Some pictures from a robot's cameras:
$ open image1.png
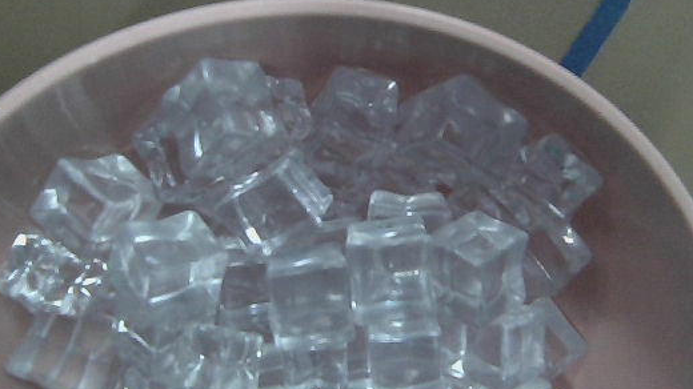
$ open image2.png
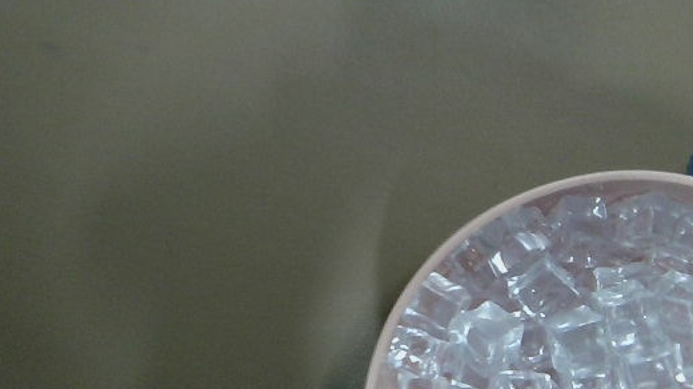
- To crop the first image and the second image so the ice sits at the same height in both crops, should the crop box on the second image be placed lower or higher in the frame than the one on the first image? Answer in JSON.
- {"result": "lower"}
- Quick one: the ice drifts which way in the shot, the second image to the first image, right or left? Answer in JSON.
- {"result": "left"}
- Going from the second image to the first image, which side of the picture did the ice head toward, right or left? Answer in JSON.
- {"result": "left"}
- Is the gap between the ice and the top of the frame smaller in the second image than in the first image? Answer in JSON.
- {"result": "no"}
